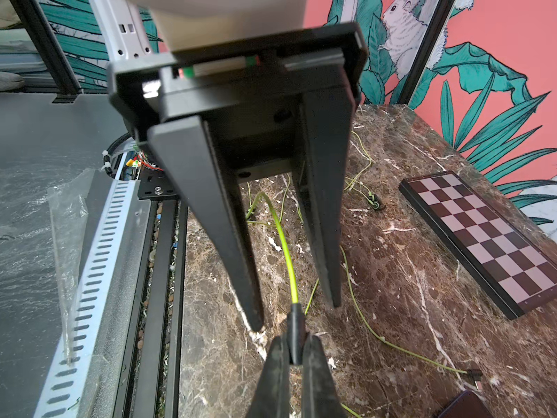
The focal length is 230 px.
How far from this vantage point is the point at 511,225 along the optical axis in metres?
0.417

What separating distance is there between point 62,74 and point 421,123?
38.49 inches

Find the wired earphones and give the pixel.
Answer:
[285, 249]

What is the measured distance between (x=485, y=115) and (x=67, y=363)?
922mm

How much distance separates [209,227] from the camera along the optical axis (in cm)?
8.8

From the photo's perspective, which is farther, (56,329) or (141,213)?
(141,213)

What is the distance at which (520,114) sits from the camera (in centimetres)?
51.2

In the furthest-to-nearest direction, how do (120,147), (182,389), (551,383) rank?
(120,147) > (551,383) > (182,389)

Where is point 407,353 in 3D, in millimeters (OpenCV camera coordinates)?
(171, 178, 293)

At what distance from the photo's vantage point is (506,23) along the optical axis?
529 millimetres

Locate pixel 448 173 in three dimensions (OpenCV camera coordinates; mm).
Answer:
(386, -75, 507)

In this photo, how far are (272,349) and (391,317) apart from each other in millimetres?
308

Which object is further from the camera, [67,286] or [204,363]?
[67,286]

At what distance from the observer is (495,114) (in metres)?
0.562

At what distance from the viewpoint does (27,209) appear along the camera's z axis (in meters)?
0.393

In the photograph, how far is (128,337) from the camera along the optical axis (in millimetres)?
289

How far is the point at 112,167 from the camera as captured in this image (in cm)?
46.3

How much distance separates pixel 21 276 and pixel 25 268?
0.036 feet

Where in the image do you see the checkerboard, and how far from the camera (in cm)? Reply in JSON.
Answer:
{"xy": [485, 238], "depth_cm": 39.2}
